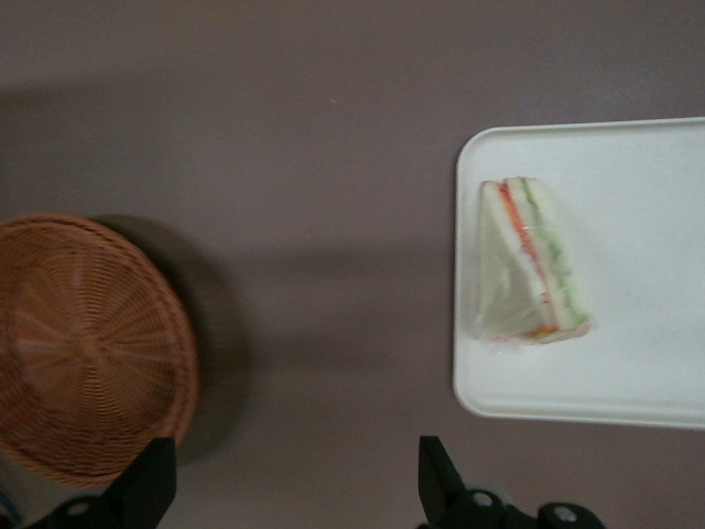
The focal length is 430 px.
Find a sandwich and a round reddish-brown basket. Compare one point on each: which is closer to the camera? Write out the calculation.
Sandwich: pixel (527, 297), depth ≈ 34.7 cm
Round reddish-brown basket: pixel (99, 363), depth ≈ 47.0 cm
Depths: 34.7 < 47.0
Closer: sandwich
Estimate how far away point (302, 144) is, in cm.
40.6
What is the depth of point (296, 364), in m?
0.443
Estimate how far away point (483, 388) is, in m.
0.410
